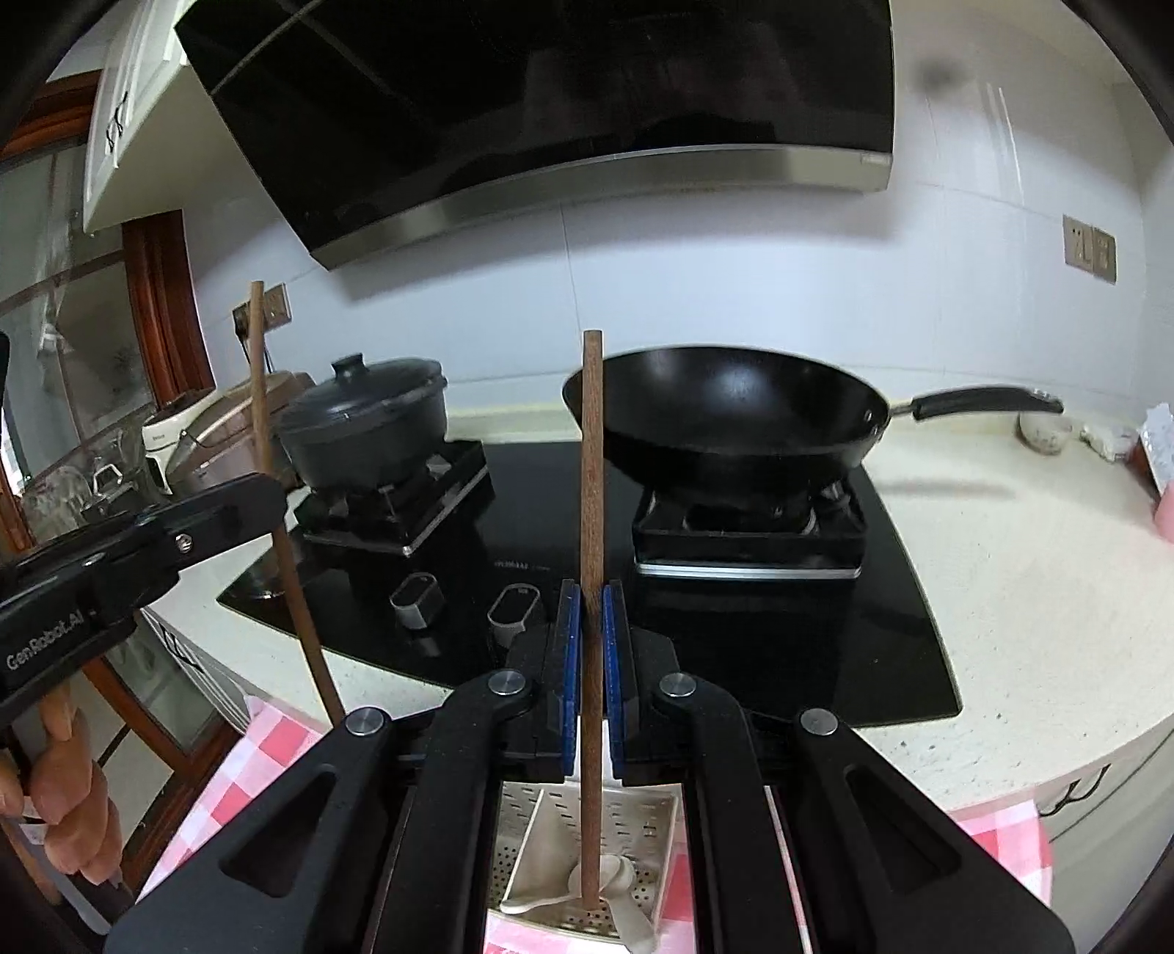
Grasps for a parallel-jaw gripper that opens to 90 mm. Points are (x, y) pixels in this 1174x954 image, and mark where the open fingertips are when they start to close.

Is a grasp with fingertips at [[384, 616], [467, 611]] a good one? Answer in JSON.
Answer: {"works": true}

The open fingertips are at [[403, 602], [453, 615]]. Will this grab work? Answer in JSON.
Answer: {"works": true}

